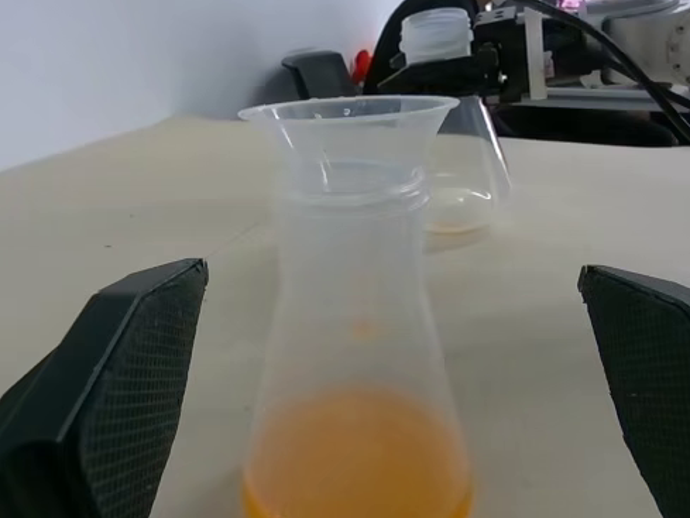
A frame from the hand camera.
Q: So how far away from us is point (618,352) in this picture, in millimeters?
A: 88mm.
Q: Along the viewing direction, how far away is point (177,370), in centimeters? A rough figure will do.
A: 8cm.
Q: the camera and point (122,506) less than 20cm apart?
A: Yes.
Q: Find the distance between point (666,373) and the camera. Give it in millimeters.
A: 75mm.
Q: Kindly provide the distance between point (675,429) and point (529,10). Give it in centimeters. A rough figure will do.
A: 33cm.
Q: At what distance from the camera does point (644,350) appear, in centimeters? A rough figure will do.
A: 8cm.
